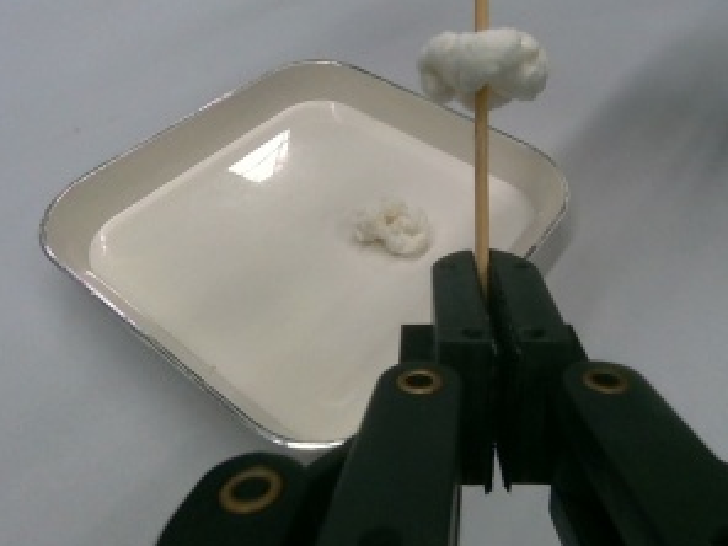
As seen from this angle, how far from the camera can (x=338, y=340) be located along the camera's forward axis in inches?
7.05

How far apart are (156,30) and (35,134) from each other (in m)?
0.099

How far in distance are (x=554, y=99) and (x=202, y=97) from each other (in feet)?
0.583

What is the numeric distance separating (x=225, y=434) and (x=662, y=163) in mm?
215

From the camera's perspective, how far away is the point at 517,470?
0.074 meters

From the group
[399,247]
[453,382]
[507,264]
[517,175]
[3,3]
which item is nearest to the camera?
[453,382]

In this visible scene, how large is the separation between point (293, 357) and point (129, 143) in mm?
140

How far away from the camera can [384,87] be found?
0.244 m

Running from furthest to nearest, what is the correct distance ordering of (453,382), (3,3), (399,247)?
(3,3) > (399,247) > (453,382)

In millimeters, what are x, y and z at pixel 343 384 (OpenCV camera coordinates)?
(-6, 35, 169)

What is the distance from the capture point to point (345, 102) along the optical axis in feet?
0.851

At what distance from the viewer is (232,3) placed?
337 millimetres

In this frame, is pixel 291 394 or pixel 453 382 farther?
pixel 291 394

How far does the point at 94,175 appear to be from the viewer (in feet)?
0.687

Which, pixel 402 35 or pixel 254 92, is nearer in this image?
pixel 254 92

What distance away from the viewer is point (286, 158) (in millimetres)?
238

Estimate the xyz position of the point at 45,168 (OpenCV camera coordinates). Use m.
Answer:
(-0.134, -0.045, 0.241)

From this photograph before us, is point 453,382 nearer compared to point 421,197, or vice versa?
point 453,382

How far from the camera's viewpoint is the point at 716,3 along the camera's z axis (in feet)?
1.088

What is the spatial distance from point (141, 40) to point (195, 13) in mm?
39

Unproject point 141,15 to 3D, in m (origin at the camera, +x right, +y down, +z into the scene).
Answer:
(-0.130, -0.151, 0.326)

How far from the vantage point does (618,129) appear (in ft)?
0.817

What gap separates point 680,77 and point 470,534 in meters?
0.268
